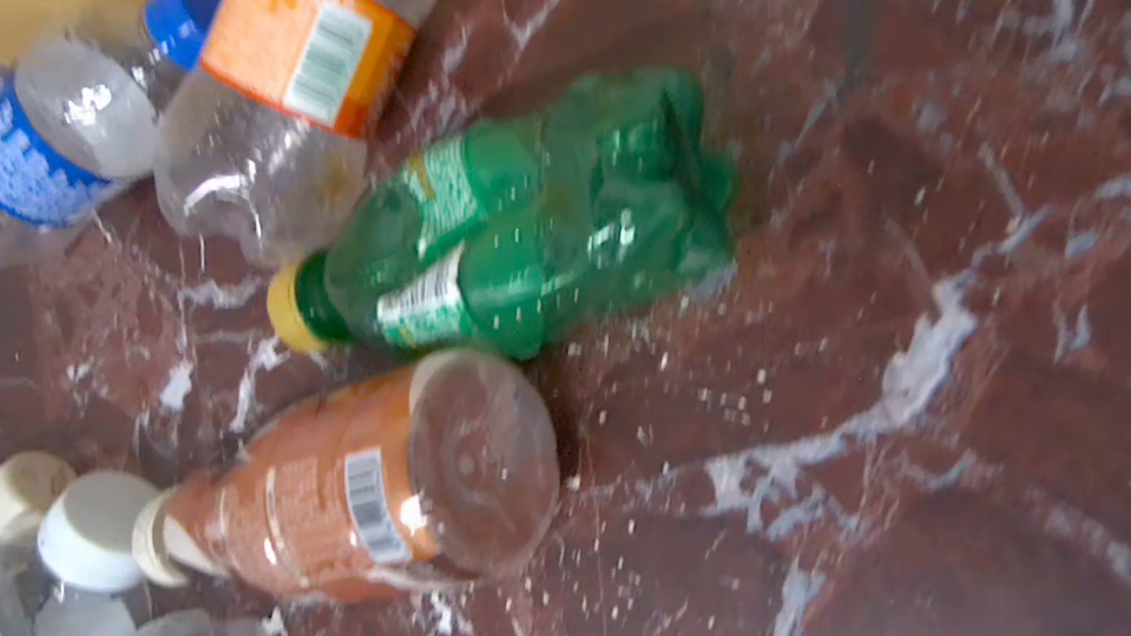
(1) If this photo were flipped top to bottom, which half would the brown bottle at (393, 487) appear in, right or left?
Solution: Left.
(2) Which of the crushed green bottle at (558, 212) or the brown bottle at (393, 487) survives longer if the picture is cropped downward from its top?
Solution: The brown bottle.
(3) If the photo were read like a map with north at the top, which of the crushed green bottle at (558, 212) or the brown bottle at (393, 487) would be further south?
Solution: The brown bottle.
